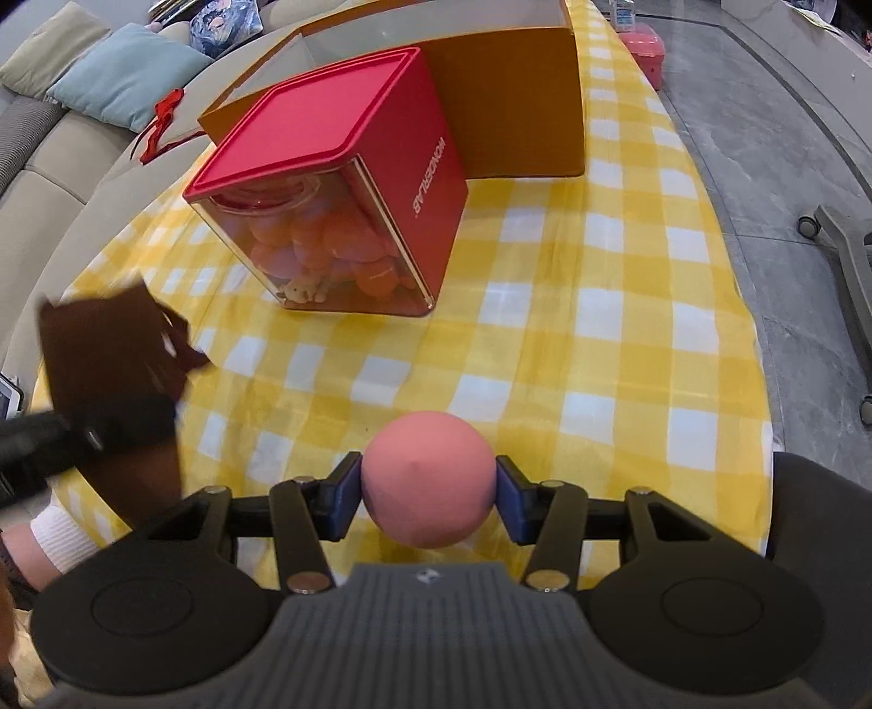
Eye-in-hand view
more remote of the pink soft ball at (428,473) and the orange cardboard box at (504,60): the orange cardboard box
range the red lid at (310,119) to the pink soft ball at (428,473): 17 cm
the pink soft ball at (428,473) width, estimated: 4 cm
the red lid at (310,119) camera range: 17 cm
